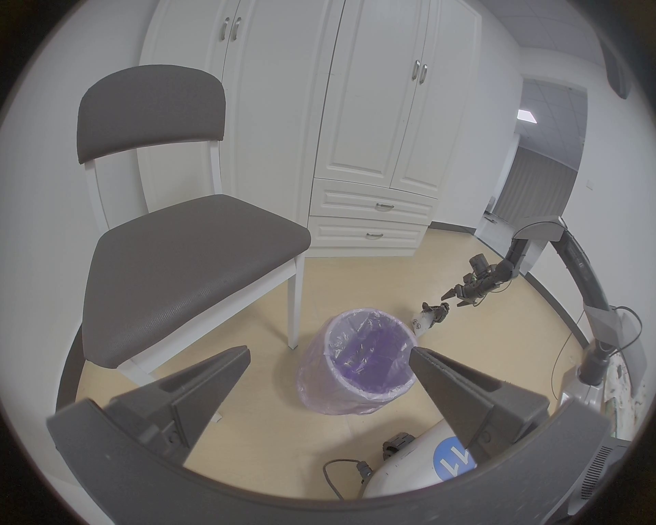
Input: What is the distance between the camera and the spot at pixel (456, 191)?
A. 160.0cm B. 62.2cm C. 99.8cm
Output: A
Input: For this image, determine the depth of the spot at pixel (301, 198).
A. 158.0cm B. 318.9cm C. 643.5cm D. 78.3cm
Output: D
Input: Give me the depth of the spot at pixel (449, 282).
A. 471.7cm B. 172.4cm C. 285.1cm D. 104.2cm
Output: D
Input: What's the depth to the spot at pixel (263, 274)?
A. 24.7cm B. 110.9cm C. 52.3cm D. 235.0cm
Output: A
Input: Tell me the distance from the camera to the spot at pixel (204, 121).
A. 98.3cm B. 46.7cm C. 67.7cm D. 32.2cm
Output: D
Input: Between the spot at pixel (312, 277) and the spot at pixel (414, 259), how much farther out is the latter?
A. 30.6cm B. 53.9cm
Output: A
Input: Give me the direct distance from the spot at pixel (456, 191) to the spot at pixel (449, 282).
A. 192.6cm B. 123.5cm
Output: B
